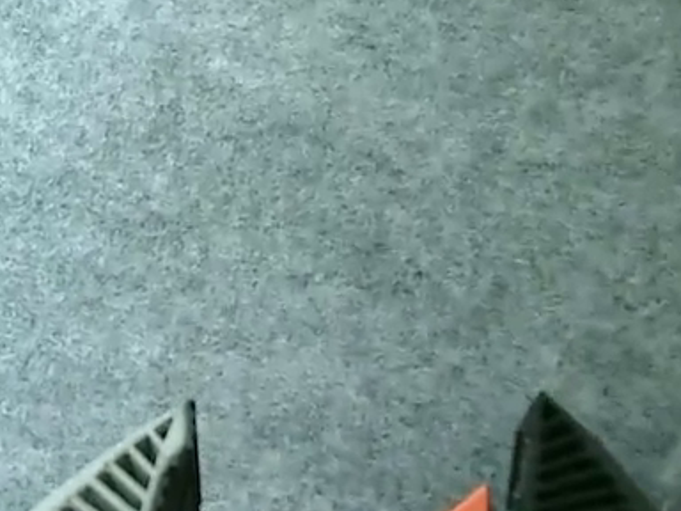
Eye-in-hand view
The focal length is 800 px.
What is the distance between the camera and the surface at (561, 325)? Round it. 22 centimeters
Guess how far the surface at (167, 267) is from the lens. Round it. 24 centimeters
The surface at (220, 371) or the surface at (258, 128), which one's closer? The surface at (220, 371)
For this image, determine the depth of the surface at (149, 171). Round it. 26 centimeters
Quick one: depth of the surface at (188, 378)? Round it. 23 centimeters
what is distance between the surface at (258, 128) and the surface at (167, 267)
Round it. 5 centimeters
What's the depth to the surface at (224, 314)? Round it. 23 centimeters
